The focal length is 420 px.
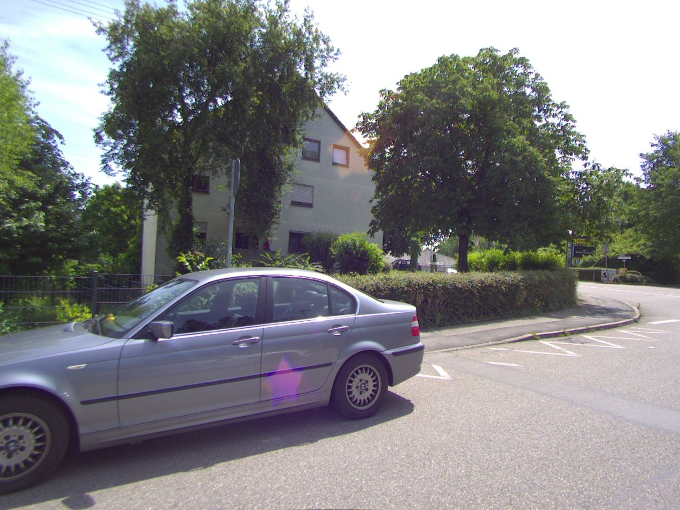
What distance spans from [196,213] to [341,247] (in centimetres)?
787

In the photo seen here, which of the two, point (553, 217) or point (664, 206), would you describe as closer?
point (553, 217)

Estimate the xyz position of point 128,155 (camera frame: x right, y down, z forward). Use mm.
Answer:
(-7181, -3247, 14127)

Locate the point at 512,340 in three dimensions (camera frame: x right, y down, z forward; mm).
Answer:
(3353, 1603, 8165)

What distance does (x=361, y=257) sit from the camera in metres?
21.7

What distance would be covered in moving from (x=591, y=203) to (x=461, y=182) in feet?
14.7

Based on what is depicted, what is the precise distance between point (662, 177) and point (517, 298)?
109 feet

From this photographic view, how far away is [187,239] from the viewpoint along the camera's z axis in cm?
1833

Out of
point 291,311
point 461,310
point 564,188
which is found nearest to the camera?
point 291,311

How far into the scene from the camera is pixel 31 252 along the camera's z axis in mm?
10916

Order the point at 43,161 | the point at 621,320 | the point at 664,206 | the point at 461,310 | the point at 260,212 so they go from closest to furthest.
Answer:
1. the point at 461,310
2. the point at 621,320
3. the point at 43,161
4. the point at 260,212
5. the point at 664,206

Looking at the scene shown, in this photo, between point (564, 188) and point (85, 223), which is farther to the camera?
point (564, 188)

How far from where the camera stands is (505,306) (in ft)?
36.1

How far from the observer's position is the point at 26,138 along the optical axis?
35.1ft

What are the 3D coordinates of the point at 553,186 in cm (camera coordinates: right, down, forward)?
(799, -246, 1576)

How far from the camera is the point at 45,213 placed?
1147cm

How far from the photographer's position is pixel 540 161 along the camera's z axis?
13.2 metres

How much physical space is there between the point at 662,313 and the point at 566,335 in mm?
6293

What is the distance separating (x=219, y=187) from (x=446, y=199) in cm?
1247

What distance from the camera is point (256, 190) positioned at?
17.5 m

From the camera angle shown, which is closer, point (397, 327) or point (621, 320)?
point (397, 327)

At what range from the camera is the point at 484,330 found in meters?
8.88

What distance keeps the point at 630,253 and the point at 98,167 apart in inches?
1876
